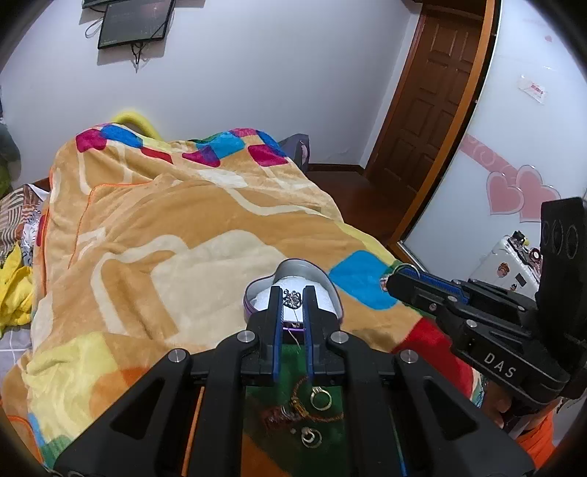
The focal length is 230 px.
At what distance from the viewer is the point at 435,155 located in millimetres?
1468

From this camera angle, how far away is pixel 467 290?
13.3cm

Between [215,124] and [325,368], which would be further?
[215,124]

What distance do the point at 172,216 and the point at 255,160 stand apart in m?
0.45

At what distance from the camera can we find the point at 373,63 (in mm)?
1405

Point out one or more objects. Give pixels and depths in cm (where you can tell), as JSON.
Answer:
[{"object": "purple heart-shaped tin", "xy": [323, 281], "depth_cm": 25.2}, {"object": "wooden door", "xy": [433, 95], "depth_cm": 131.3}, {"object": "braided orange bracelet", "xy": [302, 411]}]

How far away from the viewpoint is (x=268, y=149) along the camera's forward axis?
70.9cm

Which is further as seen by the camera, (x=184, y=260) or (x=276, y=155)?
(x=276, y=155)

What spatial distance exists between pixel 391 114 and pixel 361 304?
2.08m

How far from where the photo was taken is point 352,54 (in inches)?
50.51

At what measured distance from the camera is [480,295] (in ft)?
0.41

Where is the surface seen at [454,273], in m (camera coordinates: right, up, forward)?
(0.866, -0.200, 0.986)

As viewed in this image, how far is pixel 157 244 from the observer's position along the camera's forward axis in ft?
0.84

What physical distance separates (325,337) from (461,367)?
0.28m

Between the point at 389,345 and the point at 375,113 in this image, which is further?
the point at 375,113

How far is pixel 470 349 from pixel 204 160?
2.415 feet

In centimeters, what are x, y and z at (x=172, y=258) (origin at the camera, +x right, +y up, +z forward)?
(-15.3, -2.8, 25.4)

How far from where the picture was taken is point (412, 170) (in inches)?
67.01
